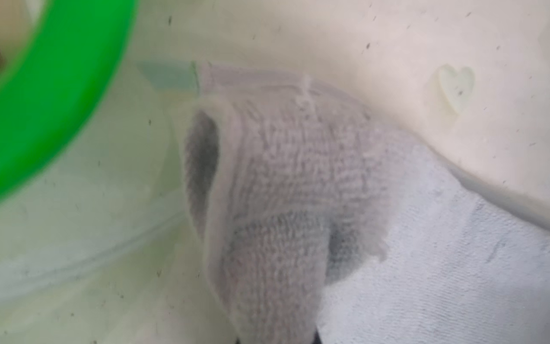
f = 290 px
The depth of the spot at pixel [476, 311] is 21.1 cm.
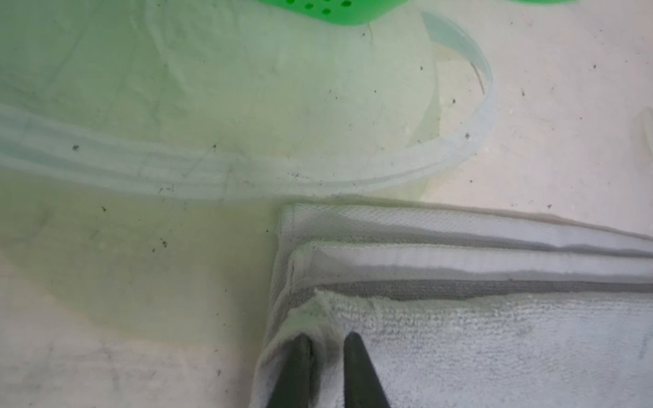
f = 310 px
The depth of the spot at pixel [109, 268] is 11.5 cm.
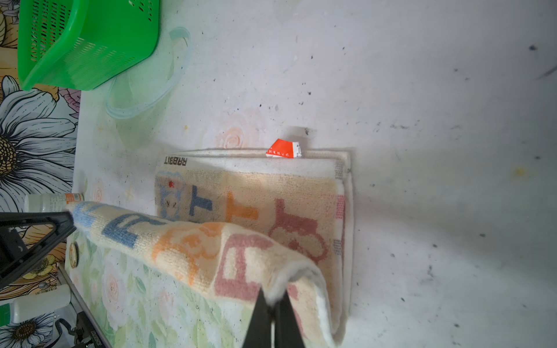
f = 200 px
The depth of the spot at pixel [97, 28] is 23.8 cm.
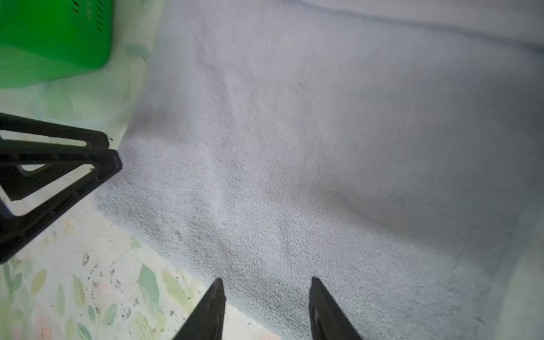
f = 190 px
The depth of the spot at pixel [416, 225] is 13.1 cm.
